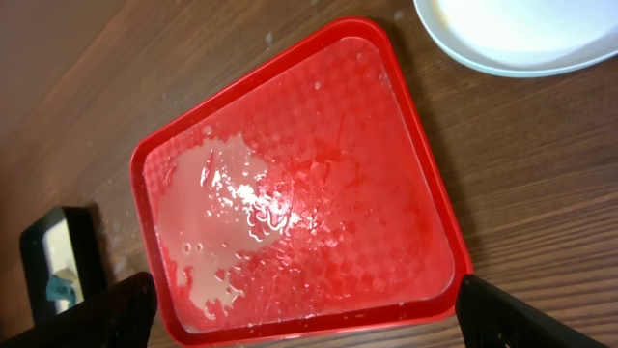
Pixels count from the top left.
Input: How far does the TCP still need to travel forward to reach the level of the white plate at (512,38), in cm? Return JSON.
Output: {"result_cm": 21.0}
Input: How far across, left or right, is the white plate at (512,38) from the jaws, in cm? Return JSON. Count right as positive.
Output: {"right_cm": 16.9}
